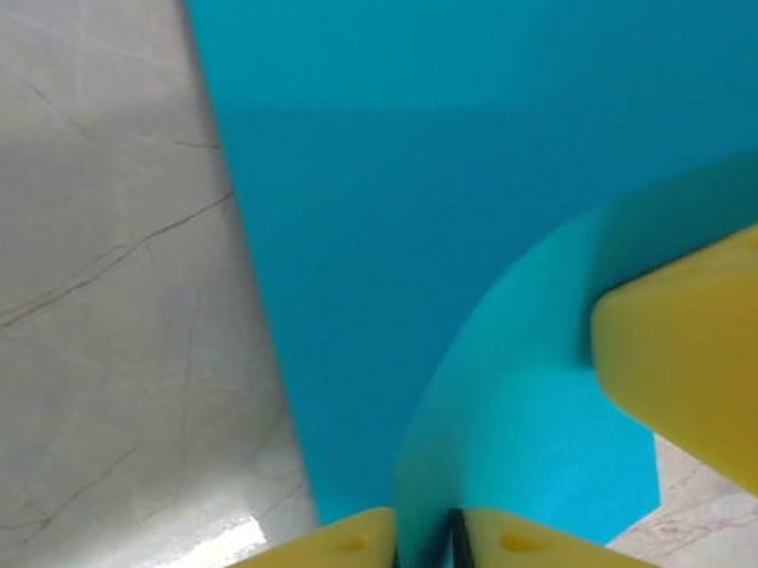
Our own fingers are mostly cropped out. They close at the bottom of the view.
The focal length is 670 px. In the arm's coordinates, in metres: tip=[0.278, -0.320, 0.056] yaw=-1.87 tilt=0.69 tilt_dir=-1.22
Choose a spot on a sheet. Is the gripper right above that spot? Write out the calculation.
Sheet: pixel (489, 136)
Spot straight below the gripper: (323, 470)
Gap right in the picture: about 0.036 m
Gap up in the picture: about 0.064 m
Picture right, in the arm's axes = (cos(yaw), sin(yaw)) = (cos(-1.87), sin(-1.87)) = (-0.295, -0.956)
Picture up, in the arm's axes = (-sin(yaw), cos(yaw)) = (0.956, -0.295)
Move = gap right * picture right + gap up * picture up = 0.036 * (-0.295, -0.956) + 0.064 * (0.956, -0.295) = (0.051, -0.053) m
Goal = tip + move = (0.278, -0.320) + (0.051, -0.053) = (0.329, -0.373) m
Distance to move = sqrt(0.051^2 + (-0.053)^2) = 0.074 m
Lined up (within 0.02 m)? 0.074 >= 0.02, so no
